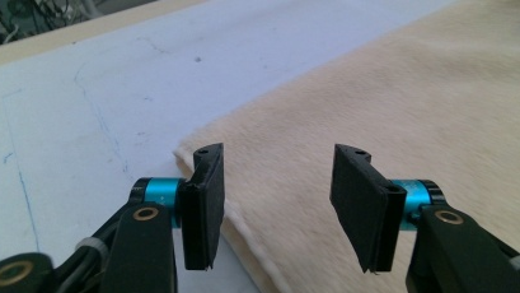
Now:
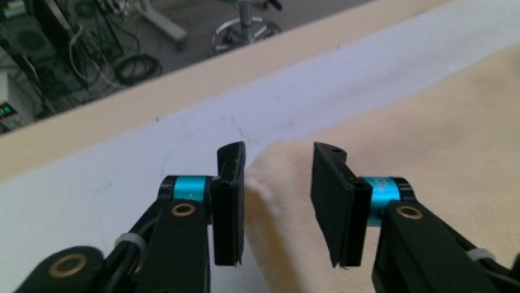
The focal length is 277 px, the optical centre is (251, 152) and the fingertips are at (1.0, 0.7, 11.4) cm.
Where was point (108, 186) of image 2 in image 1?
[19, 91]
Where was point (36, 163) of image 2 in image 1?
out of view
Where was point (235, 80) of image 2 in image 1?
[154, 15]
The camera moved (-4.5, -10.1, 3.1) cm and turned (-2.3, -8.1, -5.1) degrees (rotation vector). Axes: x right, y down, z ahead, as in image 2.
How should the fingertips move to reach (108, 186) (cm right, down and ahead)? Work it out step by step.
In image 1: (19, 91)
Lens distortion: small
Without the rotation = (19, 91) rotated by (2.3, 8.1, 5.1) degrees = (83, 69)
Parallax in y = 69 - 186 = -117 px
Pixels from centre = 69 - 152 = -83 px
Depth = (focal length * move down - pixels from centre * move ahead) / parallax = (277 * (-10.1) - (-83) * 3.1) / (-117) = (-2797.7 - (-257.3)) / (-117) = -2540.4 / (-117) = 21.7 cm
Right of the camera = (x - centre x) * depth / focal length = (108 - 251) * 21.7 / 277 = -11.2 cm
Down from the camera = (y - centre y) * depth / focal length = (186 - 152) * 21.7 / 277 = 2.7 cm
From the fingertips = (right, down, depth) - fingertips = (-11.2, 2.7, 21.7) - (1.0, 0.7, 11.4) = (-12.2, 2.0, 10.3) cm
Between the fingers? no
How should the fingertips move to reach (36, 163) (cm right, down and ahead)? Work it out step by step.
In image 1: out of view, so can't triangulate
Estimated depth ~ 23.2 cm
Right of the camera ~ -18.3 cm
Down from the camera ~ 0.9 cm
From the fingertips = (right, down, depth) - fingertips = (-18.3, 0.9, 23.2) - (1.0, 0.7, 11.4) = (-19.3, 0.2, 11.8) cm
Between the fingers? no
